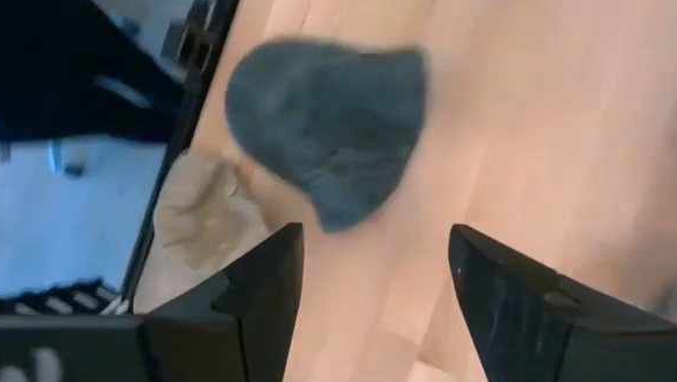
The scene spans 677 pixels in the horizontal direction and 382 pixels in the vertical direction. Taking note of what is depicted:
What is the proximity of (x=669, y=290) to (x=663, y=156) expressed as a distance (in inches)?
4.67

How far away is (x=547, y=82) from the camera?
370 mm

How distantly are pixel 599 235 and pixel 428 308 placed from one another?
172 mm

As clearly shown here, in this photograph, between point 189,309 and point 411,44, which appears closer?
point 189,309

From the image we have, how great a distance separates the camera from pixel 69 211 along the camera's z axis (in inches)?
56.01

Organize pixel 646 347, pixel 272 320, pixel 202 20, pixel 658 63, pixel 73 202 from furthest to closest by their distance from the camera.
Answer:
pixel 73 202, pixel 202 20, pixel 658 63, pixel 272 320, pixel 646 347

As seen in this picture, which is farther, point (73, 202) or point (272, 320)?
point (73, 202)

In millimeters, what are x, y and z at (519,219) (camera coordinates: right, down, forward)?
(176, 28, 366)

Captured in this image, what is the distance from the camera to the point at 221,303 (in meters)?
0.064

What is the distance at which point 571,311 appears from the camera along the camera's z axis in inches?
2.44

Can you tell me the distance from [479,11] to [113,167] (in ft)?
4.588

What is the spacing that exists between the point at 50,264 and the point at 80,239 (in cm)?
17.4

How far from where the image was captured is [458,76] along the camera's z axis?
15.48 inches

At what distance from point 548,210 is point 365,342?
225 millimetres

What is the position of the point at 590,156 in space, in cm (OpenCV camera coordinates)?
(23.8, -3.2, 35.4)

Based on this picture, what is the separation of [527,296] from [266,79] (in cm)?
37.6

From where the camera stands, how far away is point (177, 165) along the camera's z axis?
435mm

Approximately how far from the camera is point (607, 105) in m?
0.354

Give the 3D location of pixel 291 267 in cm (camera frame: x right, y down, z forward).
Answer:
(-1.1, 1.8, 8.9)

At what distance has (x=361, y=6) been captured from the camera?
1.409 feet

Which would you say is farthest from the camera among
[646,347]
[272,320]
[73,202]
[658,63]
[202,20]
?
[73,202]

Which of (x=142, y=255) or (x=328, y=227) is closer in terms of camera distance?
(x=328, y=227)

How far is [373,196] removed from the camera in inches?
14.25
